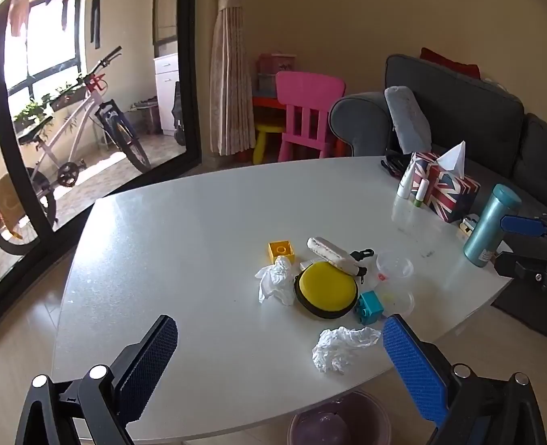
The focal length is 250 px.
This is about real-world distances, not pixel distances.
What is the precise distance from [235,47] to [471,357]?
5.898ft

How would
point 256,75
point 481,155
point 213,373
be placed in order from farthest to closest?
point 256,75, point 481,155, point 213,373

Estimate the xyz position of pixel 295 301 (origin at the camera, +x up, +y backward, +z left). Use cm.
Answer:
(-10.5, -31.7, -2.9)

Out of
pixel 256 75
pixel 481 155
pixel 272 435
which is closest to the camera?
pixel 272 435

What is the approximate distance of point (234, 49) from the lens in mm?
1138

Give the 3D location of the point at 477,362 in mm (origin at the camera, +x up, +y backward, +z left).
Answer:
(-465, -542, -721)

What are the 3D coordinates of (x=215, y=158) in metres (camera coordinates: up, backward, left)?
(0.436, -1.599, 0.387)

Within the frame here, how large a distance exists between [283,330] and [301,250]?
0.144 m

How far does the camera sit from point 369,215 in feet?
1.526

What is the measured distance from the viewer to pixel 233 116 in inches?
53.82

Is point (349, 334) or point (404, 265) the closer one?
point (349, 334)

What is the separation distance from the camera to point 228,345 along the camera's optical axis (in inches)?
10.59

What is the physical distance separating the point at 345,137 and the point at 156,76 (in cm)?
143.9

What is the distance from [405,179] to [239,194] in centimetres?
38.0

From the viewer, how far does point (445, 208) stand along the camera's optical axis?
44.6 centimetres

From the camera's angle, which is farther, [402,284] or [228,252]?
[228,252]

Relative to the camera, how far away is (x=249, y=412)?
0.663 ft

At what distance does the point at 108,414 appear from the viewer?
0.041 m

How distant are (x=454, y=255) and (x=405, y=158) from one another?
0.337 meters

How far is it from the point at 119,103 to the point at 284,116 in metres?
1.174

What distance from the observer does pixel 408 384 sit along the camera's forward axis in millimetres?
71

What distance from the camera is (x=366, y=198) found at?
1.690 ft

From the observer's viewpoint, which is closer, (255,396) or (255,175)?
(255,396)
